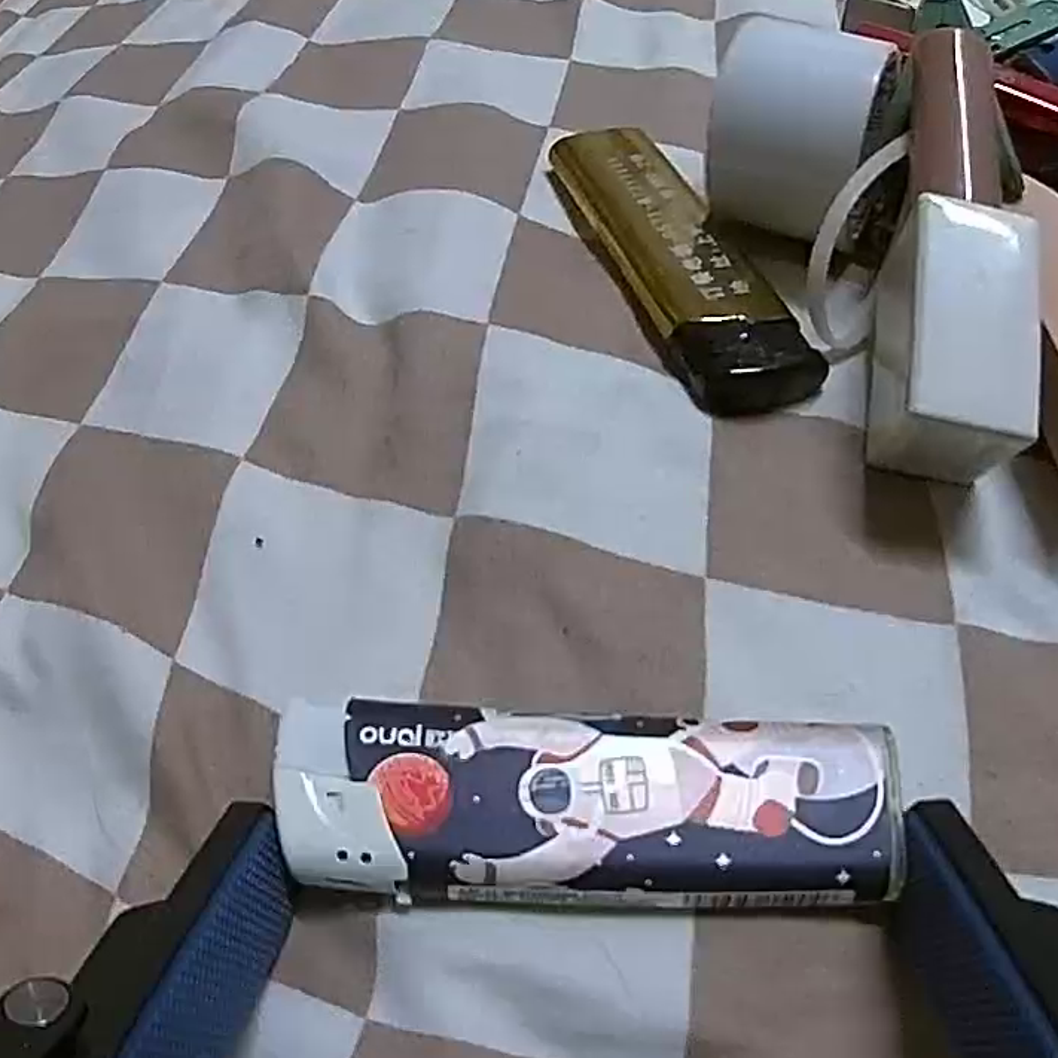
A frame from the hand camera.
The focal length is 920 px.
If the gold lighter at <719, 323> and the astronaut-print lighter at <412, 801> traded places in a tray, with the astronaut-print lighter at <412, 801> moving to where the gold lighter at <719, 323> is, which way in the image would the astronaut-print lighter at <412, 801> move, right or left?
right
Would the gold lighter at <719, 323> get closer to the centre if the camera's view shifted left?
no
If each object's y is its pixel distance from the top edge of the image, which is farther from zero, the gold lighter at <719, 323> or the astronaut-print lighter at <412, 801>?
the astronaut-print lighter
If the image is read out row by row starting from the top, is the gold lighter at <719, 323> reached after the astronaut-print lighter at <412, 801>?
no
